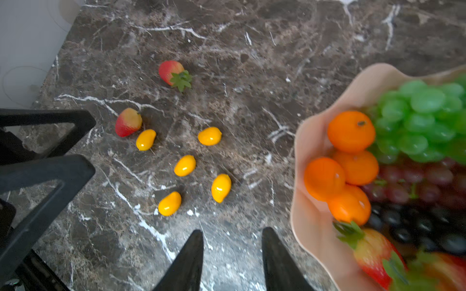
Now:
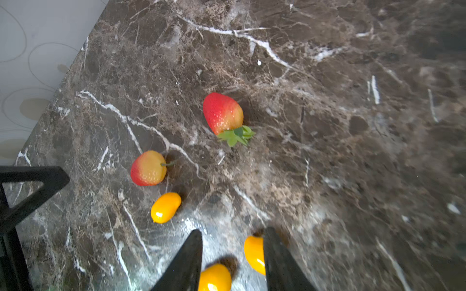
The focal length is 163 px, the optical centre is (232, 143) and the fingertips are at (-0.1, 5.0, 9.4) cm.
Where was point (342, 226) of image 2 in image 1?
[246, 108]
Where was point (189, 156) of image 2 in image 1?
[156, 107]
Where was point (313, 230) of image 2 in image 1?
[234, 116]
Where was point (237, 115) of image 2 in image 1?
[179, 67]
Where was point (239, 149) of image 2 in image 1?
[187, 91]
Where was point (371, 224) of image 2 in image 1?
[258, 101]
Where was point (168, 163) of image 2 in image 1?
[142, 116]
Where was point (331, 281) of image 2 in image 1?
[247, 137]
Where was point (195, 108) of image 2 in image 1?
[154, 77]
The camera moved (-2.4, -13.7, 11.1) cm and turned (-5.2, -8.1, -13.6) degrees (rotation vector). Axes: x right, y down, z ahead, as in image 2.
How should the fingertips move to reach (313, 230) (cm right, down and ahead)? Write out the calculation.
Same point in image 1: (234, 116)
Lens distortion: small
With the camera's turn undone = (234, 116) rotated by (5.2, 8.1, 13.6) degrees = (266, 104)
Parallax in y = 104 − 230 = -126 px
Pixels from centre = 104 − 143 = -39 px
Depth = (focal length × move down − pixels from centre × move ahead) ÷ parallax = (163 × (-13.7) − (-39) × 11.1) ÷ (-126) = (-2233.1 − (-432.9)) ÷ (-126) = -1800.2 ÷ (-126) = 14.3 cm
Right of the camera ≈ 7.1 cm
Down from the camera ≈ 7.1 cm
Offset = (right, down, depth) − fingertips = (7.1, 7.1, 14.3) − (-0.1, 5.0, 9.4) = (7.2, 2.1, 4.9) cm
Between the fingers? no
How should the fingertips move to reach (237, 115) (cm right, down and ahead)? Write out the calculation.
Same point in image 1: (179, 67)
Lens distortion: small, but non-square pixels can throw off triangulation
Depth ≈ 17.1 cm
Right of the camera = (x − centre x) × depth ÷ focal length = (237 − 232) × 17.1 ÷ 163 = 0.5 cm
Down from the camera = (y − centre y) × depth ÷ focal length = (115 − 143) × 17.1 ÷ 163 = -2.9 cm
Offset = (right, down, depth) − fingertips = (0.5, -2.9, 17.1) − (-0.1, 5.0, 9.4) = (0.6, -7.9, 7.7) cm
Between the fingers? no
